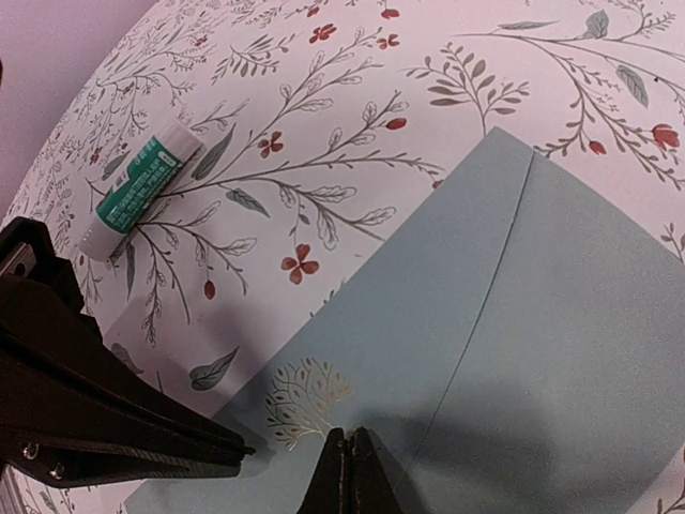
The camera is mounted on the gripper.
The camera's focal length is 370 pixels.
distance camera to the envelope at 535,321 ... 90 mm
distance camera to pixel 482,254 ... 104 mm
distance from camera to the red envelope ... no red envelope visible
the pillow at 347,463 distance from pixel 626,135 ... no pillow in view
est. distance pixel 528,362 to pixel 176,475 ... 109 mm
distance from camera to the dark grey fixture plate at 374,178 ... not in frame
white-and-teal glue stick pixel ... 142,189
